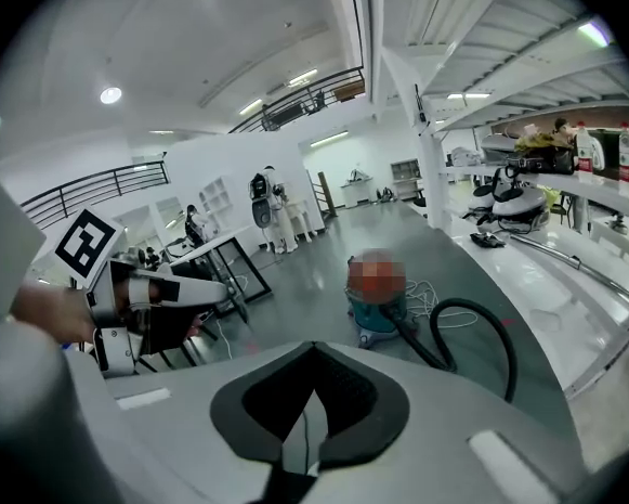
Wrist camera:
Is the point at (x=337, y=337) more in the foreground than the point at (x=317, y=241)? yes
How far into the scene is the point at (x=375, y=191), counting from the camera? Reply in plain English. Looks like 496cm.
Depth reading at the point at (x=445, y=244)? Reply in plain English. About 144cm from the camera.
